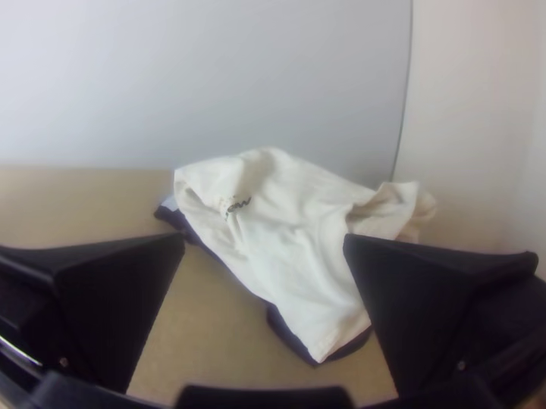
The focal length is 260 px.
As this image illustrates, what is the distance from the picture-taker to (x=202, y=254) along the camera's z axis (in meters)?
0.307

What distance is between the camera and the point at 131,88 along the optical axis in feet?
1.951

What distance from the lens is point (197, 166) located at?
337 mm

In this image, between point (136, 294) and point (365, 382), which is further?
point (365, 382)

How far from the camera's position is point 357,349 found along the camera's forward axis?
0.197 m

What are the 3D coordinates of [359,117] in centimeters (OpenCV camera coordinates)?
(25.9, -25.4, 71.7)

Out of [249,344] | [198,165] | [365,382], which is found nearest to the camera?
[365,382]

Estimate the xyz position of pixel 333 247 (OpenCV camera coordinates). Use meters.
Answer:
(0.047, 0.034, 0.199)

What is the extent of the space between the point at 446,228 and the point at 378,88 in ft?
1.571

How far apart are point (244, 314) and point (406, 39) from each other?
0.838 metres

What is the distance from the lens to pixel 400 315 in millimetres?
70

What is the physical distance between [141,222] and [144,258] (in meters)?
0.315

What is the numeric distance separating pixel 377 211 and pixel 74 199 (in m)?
0.478

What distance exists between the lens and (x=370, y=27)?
0.586m

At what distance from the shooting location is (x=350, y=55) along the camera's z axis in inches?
24.61

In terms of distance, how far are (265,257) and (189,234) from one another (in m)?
0.142

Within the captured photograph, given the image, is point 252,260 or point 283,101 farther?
point 283,101

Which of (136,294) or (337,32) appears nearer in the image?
(136,294)

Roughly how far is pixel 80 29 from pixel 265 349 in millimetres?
891

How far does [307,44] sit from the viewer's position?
60.0cm

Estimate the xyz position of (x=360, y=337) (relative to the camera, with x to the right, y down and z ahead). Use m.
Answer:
(0.072, 0.112, 0.188)

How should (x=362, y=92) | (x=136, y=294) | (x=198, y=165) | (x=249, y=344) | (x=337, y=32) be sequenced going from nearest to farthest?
(x=136, y=294)
(x=249, y=344)
(x=198, y=165)
(x=337, y=32)
(x=362, y=92)

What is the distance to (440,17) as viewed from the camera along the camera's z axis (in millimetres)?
511
